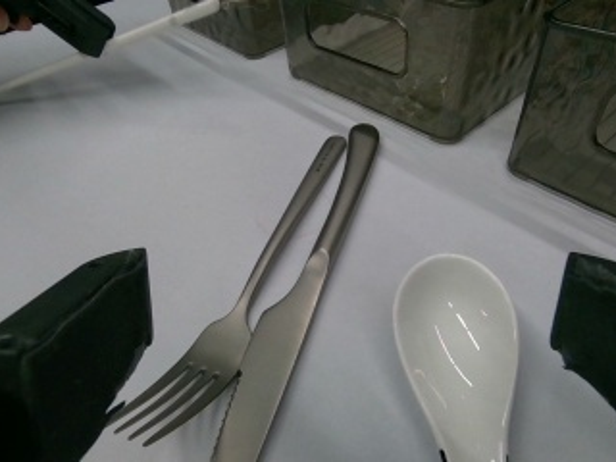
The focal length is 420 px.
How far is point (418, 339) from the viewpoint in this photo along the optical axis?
0.480 feet

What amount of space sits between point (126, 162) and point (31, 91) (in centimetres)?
17.5

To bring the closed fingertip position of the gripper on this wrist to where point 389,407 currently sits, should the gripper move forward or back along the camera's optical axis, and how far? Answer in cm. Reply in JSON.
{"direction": "forward", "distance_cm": 2.9}

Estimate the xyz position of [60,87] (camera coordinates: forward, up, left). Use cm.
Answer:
(35.6, 12.3, 21.2)

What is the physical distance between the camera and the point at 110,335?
75 millimetres

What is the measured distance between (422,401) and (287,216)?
10.9cm

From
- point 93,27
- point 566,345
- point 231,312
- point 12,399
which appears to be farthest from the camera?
point 93,27

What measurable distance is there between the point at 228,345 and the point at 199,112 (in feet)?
0.627

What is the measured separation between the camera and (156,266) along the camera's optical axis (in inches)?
7.84

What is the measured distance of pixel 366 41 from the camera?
342mm

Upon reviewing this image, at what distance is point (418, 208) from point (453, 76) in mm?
70

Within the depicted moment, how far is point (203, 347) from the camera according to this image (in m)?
0.164

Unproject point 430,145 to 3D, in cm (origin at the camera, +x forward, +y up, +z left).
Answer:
(23.9, 4.9, -7.0)

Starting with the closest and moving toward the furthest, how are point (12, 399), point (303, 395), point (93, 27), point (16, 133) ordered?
point (12, 399), point (303, 395), point (93, 27), point (16, 133)

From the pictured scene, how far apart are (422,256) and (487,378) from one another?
6.1cm

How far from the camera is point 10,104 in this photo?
345 mm

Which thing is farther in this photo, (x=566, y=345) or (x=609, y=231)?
(x=609, y=231)

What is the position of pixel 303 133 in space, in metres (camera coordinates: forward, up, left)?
(0.262, 0.061, 0.003)

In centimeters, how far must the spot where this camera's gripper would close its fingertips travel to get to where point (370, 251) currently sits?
8.0

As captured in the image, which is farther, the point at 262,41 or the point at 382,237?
the point at 262,41

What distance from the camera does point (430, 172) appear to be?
0.223 meters

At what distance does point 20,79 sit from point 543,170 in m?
0.423

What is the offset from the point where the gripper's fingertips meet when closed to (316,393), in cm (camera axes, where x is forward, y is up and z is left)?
(3.5, -5.1, 0.6)

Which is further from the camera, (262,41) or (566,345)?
(262,41)

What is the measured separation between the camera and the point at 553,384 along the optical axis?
0.458 feet

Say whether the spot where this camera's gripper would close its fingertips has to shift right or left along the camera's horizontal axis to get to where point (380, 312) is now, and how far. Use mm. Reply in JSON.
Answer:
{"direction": "right", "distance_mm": 20}

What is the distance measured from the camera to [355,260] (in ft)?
0.614
